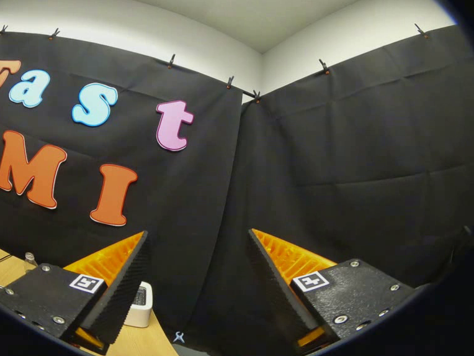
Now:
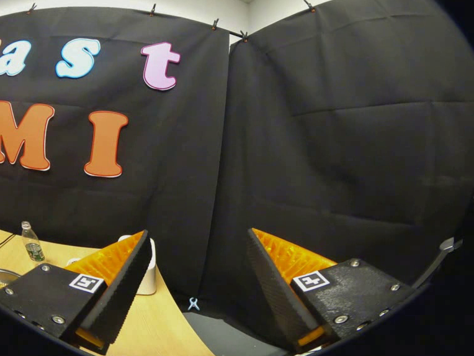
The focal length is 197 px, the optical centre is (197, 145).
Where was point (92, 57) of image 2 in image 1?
[108, 107]
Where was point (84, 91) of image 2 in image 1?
[97, 142]
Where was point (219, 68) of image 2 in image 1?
[229, 129]
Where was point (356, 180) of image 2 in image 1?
[346, 248]
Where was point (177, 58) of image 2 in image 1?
[190, 118]
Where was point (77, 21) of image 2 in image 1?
[98, 62]
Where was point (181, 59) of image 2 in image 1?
[194, 120]
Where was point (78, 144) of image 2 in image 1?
[87, 191]
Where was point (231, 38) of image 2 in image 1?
[244, 97]
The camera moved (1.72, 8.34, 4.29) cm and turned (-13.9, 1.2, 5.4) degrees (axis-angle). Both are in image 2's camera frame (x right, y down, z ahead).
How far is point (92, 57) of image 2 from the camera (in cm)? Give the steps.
In image 1: (108, 107)
Lens distortion: too large to triangulate
Estimated depth ~ 63.9 cm
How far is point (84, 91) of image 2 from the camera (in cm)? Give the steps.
In image 1: (97, 142)
Lens distortion: too large to triangulate
Estimated depth ~ 63.4 cm
